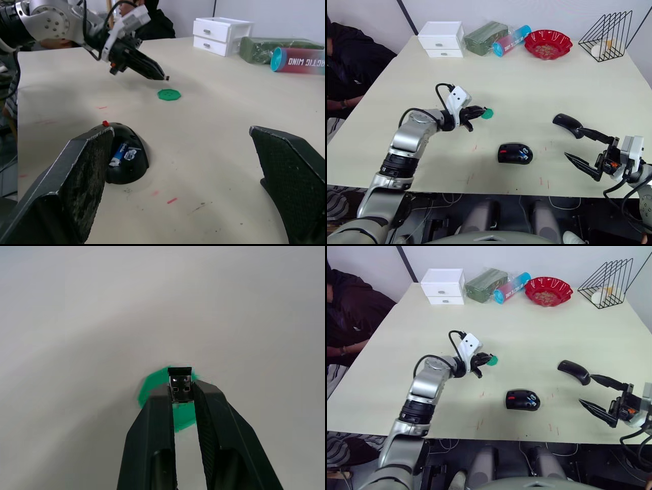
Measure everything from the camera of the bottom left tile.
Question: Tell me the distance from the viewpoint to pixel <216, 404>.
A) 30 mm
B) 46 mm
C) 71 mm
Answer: C) 71 mm

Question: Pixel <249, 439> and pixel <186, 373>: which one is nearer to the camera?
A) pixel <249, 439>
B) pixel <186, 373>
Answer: A) pixel <249, 439>

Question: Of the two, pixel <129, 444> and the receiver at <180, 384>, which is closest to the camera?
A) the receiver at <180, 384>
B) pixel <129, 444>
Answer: B) pixel <129, 444>

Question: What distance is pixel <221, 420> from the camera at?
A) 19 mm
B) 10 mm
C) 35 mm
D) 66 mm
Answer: D) 66 mm

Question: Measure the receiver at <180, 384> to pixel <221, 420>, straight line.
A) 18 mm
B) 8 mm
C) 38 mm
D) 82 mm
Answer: C) 38 mm

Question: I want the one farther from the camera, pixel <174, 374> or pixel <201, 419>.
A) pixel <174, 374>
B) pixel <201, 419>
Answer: A) pixel <174, 374>

